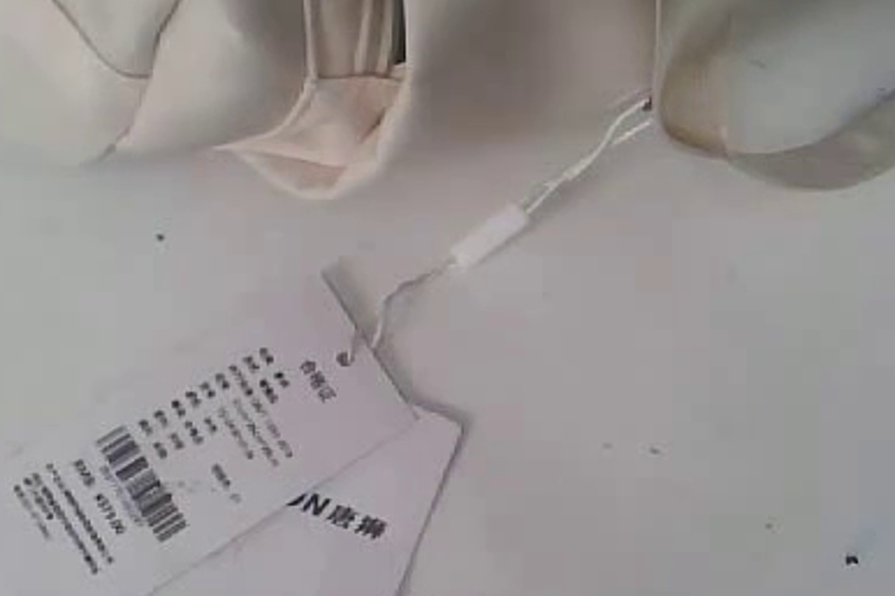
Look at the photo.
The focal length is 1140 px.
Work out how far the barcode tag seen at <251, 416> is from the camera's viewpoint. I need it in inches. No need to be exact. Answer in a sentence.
The barcode tag seen at <251, 416> sits 11 in from the camera.
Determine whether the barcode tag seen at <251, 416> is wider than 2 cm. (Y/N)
Y
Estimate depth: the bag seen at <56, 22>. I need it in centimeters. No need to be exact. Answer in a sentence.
The camera sees the bag seen at <56, 22> at a depth of 24 cm.
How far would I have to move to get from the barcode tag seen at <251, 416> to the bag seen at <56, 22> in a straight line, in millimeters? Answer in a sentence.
distance from the barcode tag seen at <251, 416> to the bag seen at <56, 22> is roughly 103 mm
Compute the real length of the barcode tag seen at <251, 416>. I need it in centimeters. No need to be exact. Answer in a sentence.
The overall length of the barcode tag seen at <251, 416> works out to 10 cm.
